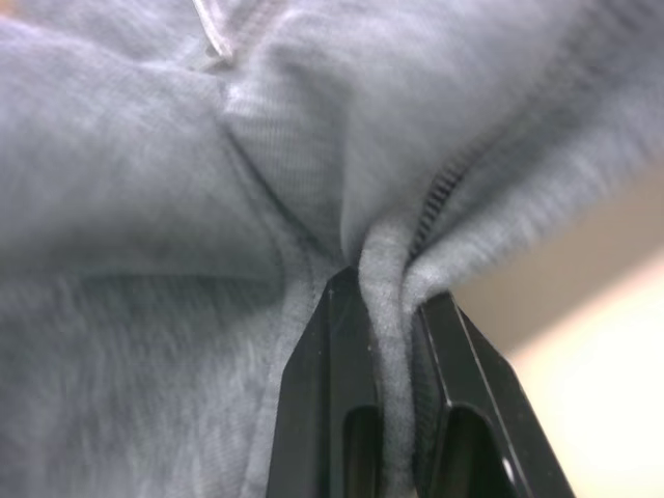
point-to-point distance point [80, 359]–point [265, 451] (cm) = 4
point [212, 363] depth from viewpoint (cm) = 9
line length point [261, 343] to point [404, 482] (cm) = 4
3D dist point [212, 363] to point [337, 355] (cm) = 3
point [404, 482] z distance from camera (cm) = 7
